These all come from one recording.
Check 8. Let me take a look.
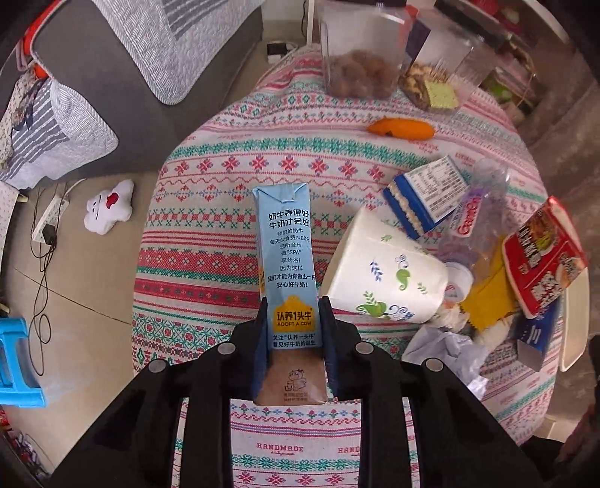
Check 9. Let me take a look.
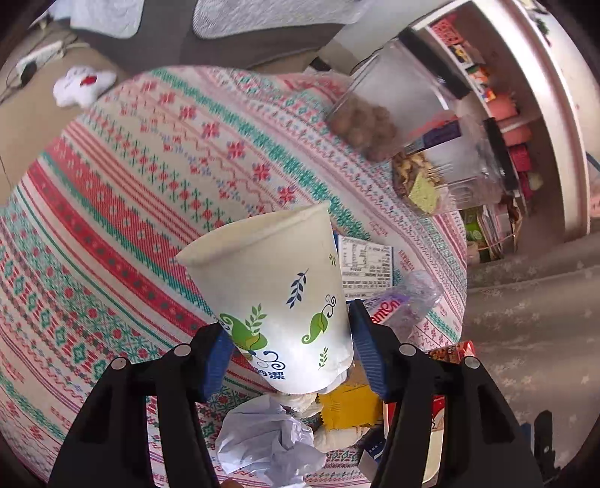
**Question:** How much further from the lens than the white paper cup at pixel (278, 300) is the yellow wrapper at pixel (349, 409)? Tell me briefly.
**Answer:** 8.5 cm more distance.

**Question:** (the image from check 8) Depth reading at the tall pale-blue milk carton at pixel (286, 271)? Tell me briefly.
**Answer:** Depth: 11.1 cm.

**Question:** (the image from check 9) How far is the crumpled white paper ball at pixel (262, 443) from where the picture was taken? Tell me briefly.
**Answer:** Close to 10.8 cm.

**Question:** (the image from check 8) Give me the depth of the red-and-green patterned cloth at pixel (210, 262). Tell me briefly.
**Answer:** Estimated at 18.7 cm.

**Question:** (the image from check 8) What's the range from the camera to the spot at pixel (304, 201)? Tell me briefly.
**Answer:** Its depth is about 12.1 cm.

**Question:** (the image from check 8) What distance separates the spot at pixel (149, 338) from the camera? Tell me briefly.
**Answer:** I'd say 17.1 cm.

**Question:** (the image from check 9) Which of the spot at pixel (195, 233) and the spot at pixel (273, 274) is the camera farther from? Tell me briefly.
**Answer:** That would be the spot at pixel (195, 233).

